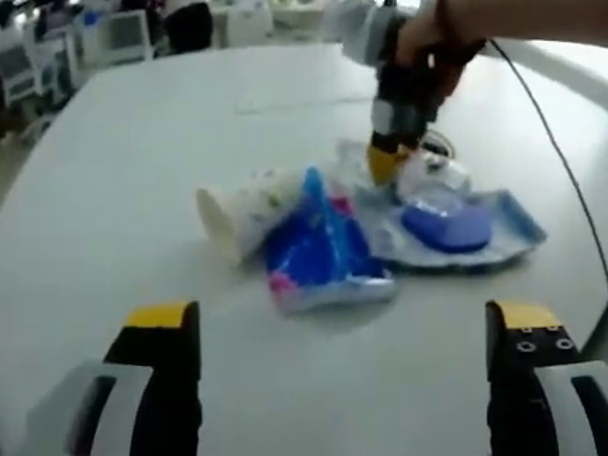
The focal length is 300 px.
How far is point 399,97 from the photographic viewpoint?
9.72 inches

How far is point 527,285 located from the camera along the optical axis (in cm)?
24.2

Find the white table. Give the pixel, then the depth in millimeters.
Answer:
(92, 214), 299 millimeters

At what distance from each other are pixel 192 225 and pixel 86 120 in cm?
45.3

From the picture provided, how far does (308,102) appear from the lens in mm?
543

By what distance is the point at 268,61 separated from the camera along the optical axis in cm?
77.8

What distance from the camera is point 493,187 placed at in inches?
14.29

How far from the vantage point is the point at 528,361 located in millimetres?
63

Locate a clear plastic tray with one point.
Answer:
(507, 232)

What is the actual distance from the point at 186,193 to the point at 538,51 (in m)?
2.546

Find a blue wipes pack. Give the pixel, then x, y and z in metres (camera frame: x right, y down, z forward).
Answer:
(318,254), at (0.012, 0.021, 0.245)

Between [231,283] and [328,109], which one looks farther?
[328,109]

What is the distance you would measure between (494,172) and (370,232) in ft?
0.906

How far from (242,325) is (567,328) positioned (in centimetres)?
30.3

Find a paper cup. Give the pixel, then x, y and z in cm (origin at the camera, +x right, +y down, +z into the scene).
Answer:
(239, 211), at (-5.0, -1.2, 23.1)

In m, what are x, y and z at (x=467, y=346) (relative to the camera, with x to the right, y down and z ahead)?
(0.128, 0.103, 0.206)

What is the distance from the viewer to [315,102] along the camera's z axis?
0.546 metres

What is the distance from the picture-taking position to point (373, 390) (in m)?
0.188

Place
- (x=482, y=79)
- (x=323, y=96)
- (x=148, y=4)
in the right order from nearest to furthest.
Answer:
(x=323, y=96) → (x=482, y=79) → (x=148, y=4)

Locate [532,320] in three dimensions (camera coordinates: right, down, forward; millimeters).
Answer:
(78, 37, 80)

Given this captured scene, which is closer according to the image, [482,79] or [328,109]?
[328,109]
